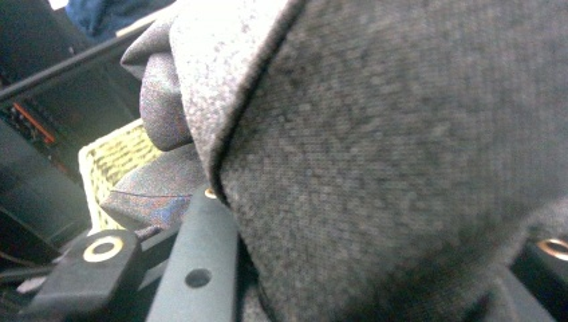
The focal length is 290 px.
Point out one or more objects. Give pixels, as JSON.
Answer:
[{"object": "basket wall", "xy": [111, 157]}, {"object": "grey garment", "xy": [403, 134]}]

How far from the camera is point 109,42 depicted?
27.46 inches
